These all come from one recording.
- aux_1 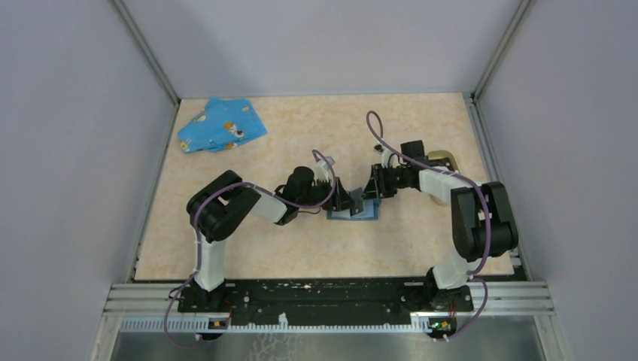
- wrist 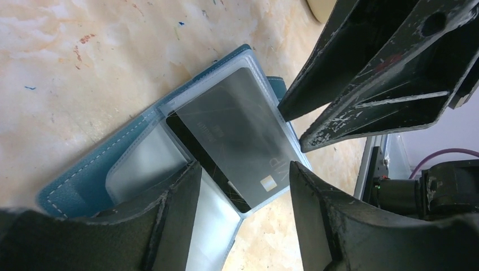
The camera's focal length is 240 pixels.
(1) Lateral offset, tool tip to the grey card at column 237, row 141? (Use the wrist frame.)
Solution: Left 0.004 m.
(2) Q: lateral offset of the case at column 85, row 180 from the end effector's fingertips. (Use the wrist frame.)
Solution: Left 0.072 m.
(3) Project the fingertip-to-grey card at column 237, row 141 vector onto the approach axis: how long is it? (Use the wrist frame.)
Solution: 0.012 m.
